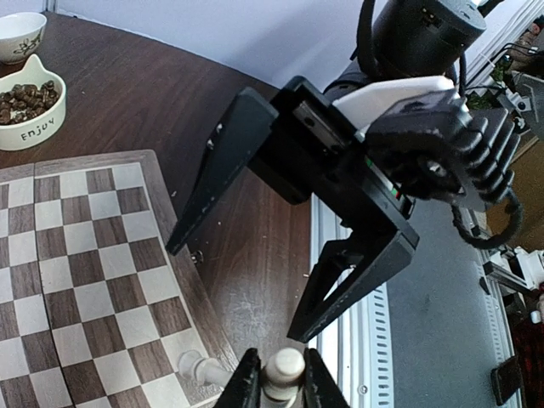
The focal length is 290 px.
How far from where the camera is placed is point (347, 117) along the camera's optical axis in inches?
5.38

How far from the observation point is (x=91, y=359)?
167 mm

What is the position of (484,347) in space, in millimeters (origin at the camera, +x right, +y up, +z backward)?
(399, -262, -416)

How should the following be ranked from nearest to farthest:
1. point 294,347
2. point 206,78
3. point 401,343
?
point 294,347
point 401,343
point 206,78

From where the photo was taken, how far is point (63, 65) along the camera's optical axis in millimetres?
344

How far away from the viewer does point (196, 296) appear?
0.24 meters

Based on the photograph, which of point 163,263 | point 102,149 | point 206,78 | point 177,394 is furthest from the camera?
point 206,78

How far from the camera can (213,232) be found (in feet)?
1.03

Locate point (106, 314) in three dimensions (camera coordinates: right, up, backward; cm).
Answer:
(-14.1, -8.3, -19.3)

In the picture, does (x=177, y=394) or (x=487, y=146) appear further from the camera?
(x=177, y=394)

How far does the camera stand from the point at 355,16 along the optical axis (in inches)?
19.50

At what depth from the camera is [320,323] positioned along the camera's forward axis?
14.1 cm

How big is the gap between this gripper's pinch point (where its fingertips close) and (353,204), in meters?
0.09

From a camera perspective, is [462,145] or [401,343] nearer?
[462,145]

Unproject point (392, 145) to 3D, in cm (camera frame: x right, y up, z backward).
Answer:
(3.9, 2.3, -9.3)

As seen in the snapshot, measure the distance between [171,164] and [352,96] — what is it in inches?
10.82

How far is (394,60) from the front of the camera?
144 mm

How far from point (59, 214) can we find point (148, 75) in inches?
12.44

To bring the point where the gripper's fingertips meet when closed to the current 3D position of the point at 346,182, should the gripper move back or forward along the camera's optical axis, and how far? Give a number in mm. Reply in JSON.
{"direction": "forward", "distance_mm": 48}

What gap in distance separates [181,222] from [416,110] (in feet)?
0.33

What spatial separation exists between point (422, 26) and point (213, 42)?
0.58 meters

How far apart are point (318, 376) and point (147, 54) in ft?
1.90

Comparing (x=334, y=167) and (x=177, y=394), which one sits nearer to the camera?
(x=334, y=167)

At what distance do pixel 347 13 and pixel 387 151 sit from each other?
1.861ft

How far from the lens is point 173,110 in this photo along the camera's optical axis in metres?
0.40

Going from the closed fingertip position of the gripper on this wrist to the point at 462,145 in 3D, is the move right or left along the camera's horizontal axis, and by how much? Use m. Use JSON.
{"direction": "right", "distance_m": 0.047}

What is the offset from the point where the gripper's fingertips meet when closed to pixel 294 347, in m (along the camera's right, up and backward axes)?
(0.014, -0.089, -0.185)
